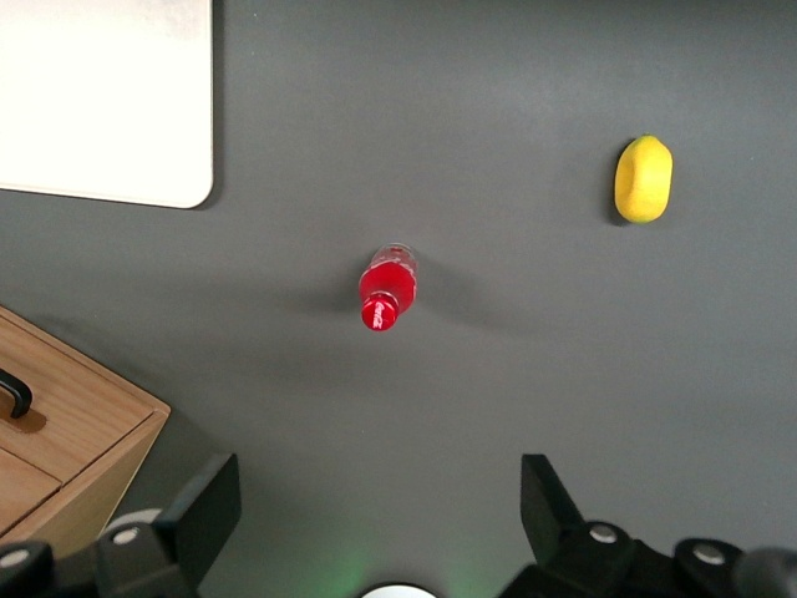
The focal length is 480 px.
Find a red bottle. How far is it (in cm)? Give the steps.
Location: (389, 283)
Edge pixels: (360, 287), (416, 287)
Apparent size = 416 − 360 = 56 px
Actual size ≈ 5.1 cm
Depth = focal length × actual size ÷ apparent size = 480 × 5.1 ÷ 56 = 43.7 cm
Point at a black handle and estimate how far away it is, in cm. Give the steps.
Location: (23, 398)
Edge pixels: (10, 373), (24, 413)
Apparent size = √((24 − 10)² + (413 − 373)²) = 42 px
Actual size ≈ 4.2 cm
Depth = focal length × actual size ÷ apparent size = 480 × 4.2 ÷ 42 = 48.0 cm
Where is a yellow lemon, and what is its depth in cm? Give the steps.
Location: (643, 177)
Edge pixels: (643, 136), (643, 222)
Apparent size = 222 − 136 = 86 px
Actual size ≈ 8.4 cm
Depth = focal length × actual size ÷ apparent size = 480 × 8.4 ÷ 86 = 46.9 cm
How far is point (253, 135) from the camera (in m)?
0.517
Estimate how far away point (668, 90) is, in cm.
48.4
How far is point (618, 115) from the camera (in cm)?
49.3
